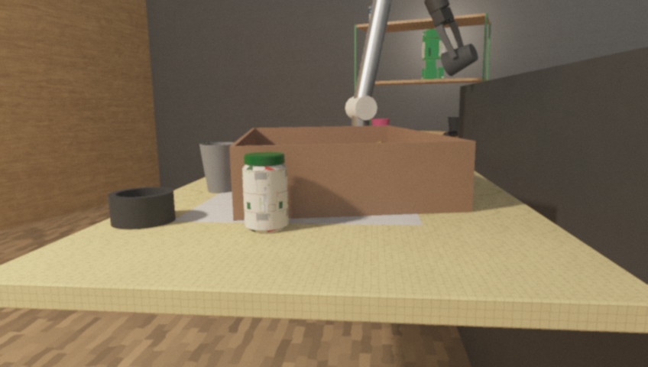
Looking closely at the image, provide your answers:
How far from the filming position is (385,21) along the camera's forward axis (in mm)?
1352

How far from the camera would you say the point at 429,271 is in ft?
1.621

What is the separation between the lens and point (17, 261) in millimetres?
542

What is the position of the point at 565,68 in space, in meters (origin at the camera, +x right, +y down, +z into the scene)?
(0.442, -0.211, 0.818)

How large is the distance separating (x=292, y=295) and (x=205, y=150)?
22.11 inches

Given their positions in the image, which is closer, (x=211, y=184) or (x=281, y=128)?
(x=211, y=184)

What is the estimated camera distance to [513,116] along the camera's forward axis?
1121mm

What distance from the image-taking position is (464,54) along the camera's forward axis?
144.2cm

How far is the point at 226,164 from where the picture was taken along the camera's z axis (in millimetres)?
941

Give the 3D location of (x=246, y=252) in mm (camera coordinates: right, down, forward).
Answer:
(-98, 87, 564)

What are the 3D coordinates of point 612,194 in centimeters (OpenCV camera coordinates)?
(42.2, 1.6, 65.3)

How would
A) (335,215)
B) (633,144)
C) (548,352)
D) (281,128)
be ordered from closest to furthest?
(633,144) → (335,215) → (548,352) → (281,128)

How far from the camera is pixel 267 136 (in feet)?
4.230

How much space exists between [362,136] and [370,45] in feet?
0.930

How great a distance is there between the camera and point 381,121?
2.081 meters

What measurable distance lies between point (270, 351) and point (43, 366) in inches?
32.11

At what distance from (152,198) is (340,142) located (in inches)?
28.29

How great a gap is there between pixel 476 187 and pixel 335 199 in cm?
40.0

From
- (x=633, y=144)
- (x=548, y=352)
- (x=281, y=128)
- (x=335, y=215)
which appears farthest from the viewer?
(x=281, y=128)

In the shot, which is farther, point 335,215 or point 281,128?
point 281,128

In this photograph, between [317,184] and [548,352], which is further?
[548,352]

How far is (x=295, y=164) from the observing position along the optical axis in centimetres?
71.4

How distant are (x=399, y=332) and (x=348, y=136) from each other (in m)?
0.934
